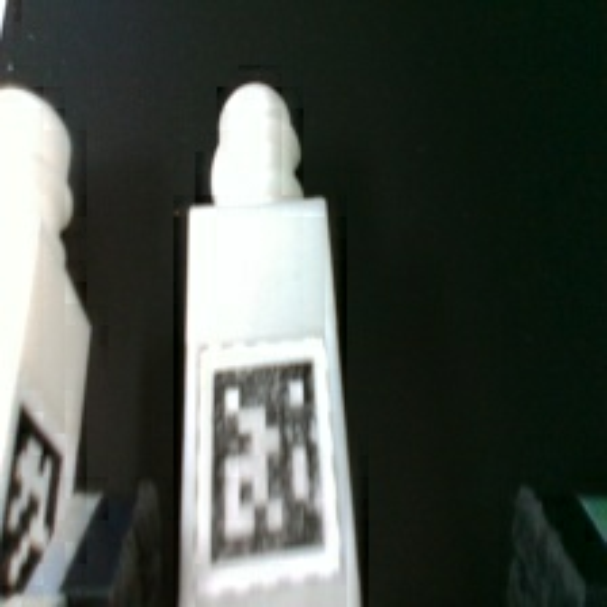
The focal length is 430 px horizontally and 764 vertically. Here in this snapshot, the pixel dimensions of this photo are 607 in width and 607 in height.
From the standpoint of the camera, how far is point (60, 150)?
0.110 metres

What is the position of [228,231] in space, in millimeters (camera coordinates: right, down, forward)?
(-17, -8, 91)

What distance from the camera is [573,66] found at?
15.9 centimetres

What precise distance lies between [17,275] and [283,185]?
0.055 metres

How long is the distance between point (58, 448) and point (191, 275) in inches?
1.49

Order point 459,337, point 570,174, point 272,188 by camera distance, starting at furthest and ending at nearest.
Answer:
point 570,174
point 459,337
point 272,188

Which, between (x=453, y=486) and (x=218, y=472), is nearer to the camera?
(x=218, y=472)

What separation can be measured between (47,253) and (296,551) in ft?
0.203

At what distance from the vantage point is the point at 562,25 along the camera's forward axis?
0.165 meters

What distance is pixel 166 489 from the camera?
0.341 ft

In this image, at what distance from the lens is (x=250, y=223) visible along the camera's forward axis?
0.092m

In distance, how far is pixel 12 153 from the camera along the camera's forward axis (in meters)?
0.101

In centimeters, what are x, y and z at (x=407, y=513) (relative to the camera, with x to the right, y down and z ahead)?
(2.5, 3.0, 10.7)

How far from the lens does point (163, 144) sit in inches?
5.26

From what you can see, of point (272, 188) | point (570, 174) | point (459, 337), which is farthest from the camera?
point (570, 174)

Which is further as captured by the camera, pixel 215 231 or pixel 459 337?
pixel 459 337

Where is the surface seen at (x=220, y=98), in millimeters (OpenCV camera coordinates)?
(-29, -37, 141)

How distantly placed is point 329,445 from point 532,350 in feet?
0.246

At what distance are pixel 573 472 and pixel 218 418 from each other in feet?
0.308

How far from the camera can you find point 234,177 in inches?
4.04

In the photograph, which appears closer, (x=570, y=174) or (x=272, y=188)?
(x=272, y=188)

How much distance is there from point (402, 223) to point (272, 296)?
59mm

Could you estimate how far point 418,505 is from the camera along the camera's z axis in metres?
0.108
